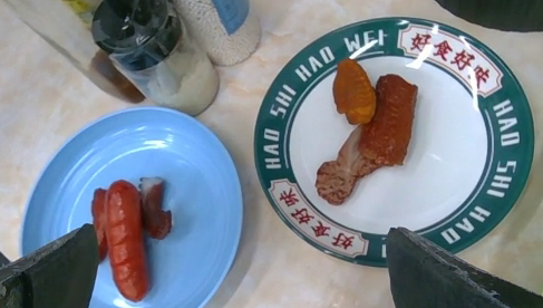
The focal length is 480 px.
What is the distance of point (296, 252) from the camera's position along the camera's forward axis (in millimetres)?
368

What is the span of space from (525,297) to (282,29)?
0.38m

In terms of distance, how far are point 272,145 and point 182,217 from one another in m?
0.10

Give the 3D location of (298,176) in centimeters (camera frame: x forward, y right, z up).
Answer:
(38.0, 2.1, -1.8)

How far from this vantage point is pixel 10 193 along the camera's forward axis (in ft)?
1.49

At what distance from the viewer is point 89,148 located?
1.402 ft

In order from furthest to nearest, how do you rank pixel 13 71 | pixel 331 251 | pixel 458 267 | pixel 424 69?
pixel 13 71
pixel 424 69
pixel 331 251
pixel 458 267

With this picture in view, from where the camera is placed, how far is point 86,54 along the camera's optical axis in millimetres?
384

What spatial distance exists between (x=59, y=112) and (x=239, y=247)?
0.24 m

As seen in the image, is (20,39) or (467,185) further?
(20,39)

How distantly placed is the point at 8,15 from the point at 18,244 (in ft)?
0.91

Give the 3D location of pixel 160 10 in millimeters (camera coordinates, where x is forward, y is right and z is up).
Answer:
(345, -80, 102)

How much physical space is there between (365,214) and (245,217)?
0.10m

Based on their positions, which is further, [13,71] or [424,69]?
[13,71]

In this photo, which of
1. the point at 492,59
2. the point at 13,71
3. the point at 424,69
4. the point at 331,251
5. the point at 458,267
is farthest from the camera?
the point at 13,71

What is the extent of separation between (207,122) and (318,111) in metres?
0.10

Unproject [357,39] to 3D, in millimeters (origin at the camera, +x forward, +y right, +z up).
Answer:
(403, 70, 94)

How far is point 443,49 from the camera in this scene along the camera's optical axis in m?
0.38

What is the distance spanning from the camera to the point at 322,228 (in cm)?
35.5

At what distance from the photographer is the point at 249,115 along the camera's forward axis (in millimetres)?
421

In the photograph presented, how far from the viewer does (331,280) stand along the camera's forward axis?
35.5 centimetres

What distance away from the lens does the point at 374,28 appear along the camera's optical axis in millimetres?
399

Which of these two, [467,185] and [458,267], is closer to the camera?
[458,267]
